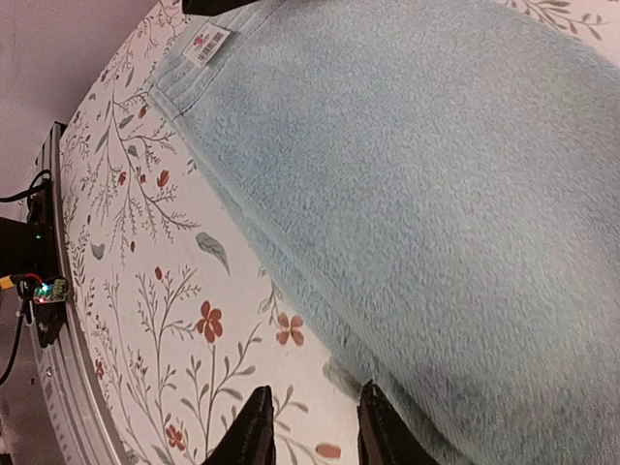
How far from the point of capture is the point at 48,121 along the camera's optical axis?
36.5cm

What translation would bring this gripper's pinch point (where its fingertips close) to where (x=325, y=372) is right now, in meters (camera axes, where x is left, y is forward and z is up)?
(-0.004, 0.028, -0.003)

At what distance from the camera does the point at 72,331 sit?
223 mm

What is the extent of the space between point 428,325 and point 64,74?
1.647 ft

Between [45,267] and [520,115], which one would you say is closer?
[520,115]

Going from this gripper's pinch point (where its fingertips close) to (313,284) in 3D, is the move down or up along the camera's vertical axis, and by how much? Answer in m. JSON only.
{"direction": "up", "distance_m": 0.031}

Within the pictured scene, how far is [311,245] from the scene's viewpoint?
13.2 cm

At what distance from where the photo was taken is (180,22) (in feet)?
0.79

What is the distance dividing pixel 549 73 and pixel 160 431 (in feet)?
0.88

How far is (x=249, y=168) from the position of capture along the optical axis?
0.16 m

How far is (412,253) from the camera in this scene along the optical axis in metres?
0.11

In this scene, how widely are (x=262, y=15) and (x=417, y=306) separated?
7.87 inches

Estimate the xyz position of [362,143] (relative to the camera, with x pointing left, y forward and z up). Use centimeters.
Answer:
(-2.1, 12.8, 3.5)

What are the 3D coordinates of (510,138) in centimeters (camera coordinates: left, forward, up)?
(-7.1, 10.1, 3.3)

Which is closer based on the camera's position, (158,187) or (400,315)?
(400,315)

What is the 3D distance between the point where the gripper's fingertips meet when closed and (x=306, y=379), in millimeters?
32

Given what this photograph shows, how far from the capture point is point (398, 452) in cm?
6.3

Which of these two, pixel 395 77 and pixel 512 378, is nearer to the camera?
pixel 512 378

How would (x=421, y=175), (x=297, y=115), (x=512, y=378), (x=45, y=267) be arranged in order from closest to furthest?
(x=512, y=378) < (x=421, y=175) < (x=297, y=115) < (x=45, y=267)

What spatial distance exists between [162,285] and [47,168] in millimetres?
334

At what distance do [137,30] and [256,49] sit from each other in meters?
0.23

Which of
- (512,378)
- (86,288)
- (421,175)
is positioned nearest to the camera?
(512,378)

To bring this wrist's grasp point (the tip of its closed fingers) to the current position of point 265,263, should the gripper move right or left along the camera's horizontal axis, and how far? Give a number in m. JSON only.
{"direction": "left", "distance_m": 0.021}

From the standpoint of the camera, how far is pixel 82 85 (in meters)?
0.36

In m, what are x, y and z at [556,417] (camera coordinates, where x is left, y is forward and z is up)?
(-0.083, 0.078, -0.063)

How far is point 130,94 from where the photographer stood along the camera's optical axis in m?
0.25

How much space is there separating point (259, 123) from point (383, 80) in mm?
67
